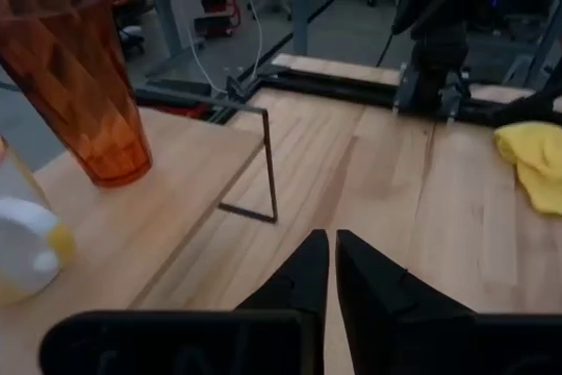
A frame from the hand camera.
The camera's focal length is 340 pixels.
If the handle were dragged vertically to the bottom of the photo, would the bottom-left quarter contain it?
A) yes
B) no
A) yes

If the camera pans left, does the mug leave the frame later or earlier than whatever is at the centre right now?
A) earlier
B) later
B) later

